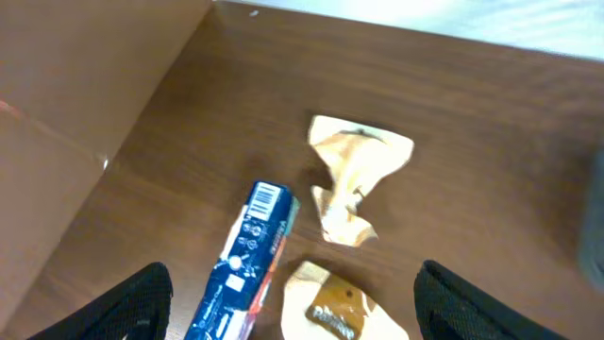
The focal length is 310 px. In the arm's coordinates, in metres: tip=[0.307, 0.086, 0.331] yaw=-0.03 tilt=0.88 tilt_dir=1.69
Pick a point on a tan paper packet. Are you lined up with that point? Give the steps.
Tan paper packet: at (330, 312)
Going straight down, the gripper lands at: (345, 298)
Error right in the picture ≈ -0.019 m
Error up in the picture ≈ -0.016 m
Picture right, in the arm's axes = (cos(yaw), sin(yaw)) = (cos(-0.03), sin(-0.03)) = (1.000, -0.030)
Picture up, in the arm's axes = (-sin(yaw), cos(yaw)) = (0.030, 1.000)
Move = error right · picture right + error up · picture up = -0.019 · (1.000, -0.030) + (-0.016) · (0.030, 1.000) = (-0.019, -0.015) m
New position = tip + move = (0.307, 0.086) + (-0.019, -0.015) = (0.288, 0.071) m
Length of the move = √((-0.019)² + (-0.015)²) = 0.024 m
Lined up (within 0.02 m)? 0.024 ≥ 0.02, so no
